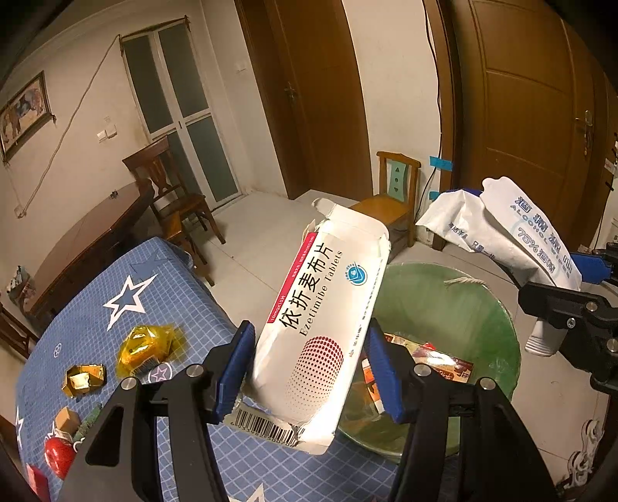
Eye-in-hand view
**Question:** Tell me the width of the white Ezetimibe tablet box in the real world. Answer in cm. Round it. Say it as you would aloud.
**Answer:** Five centimetres

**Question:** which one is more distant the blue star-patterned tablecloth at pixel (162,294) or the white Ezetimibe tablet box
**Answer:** The blue star-patterned tablecloth

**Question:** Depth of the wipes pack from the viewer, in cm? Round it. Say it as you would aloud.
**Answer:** Nine centimetres

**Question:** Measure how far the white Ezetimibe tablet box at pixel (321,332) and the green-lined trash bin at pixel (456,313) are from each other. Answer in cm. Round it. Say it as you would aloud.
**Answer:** Twenty-five centimetres

